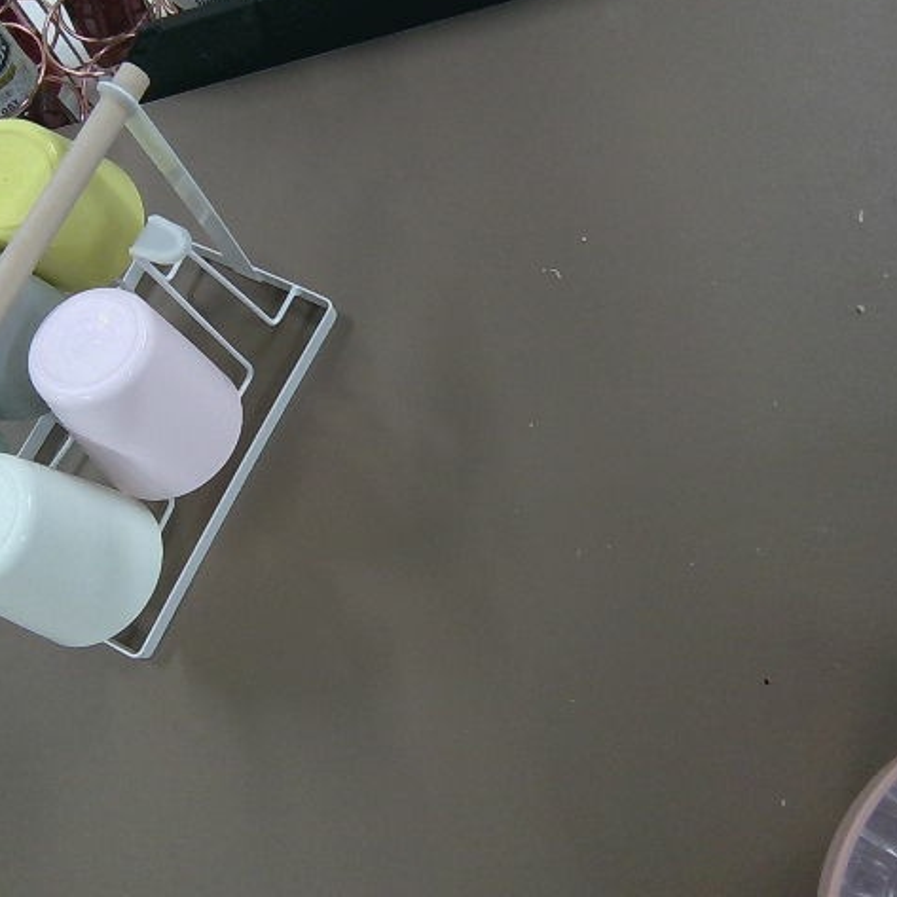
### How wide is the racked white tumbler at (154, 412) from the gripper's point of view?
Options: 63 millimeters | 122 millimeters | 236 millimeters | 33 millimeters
63 millimeters

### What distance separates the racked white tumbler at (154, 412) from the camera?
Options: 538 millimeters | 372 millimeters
372 millimeters

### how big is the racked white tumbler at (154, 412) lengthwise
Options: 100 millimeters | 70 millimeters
100 millimeters

